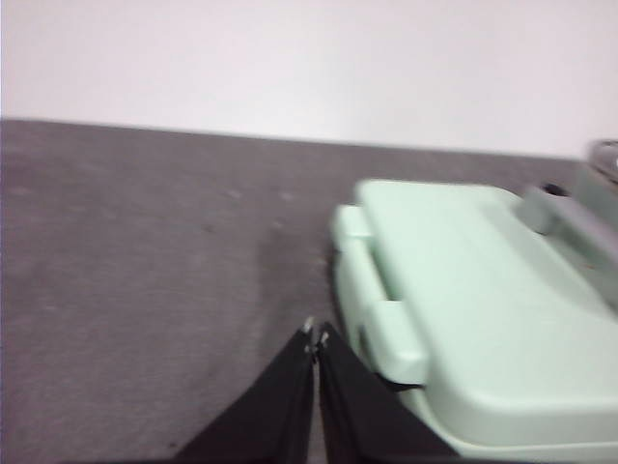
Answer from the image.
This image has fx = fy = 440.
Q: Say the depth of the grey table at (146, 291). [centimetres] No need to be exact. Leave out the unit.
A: 38
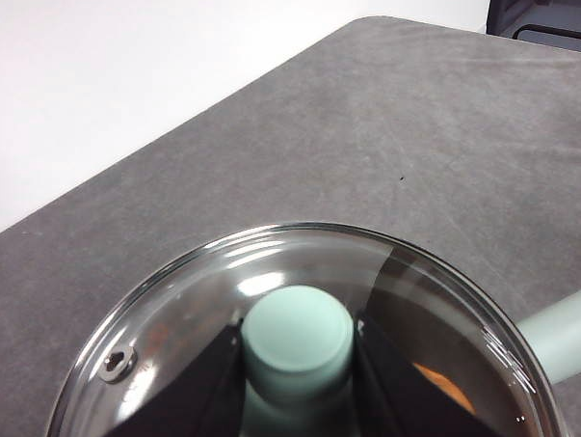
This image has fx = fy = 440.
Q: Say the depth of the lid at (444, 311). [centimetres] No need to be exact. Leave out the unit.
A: 17
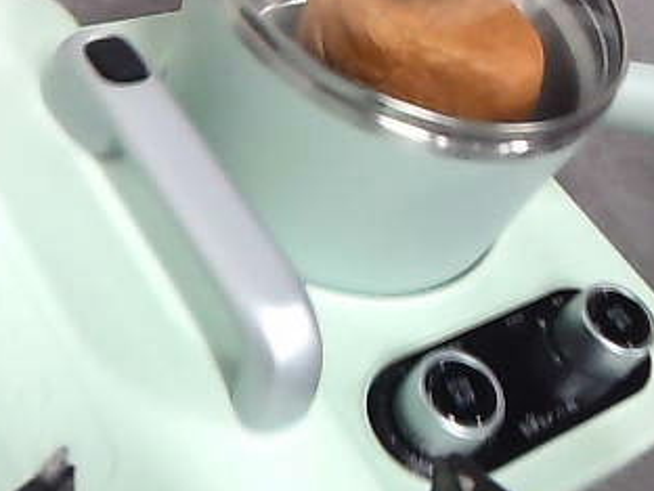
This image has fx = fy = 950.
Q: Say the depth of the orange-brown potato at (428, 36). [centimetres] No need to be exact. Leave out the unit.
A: 33
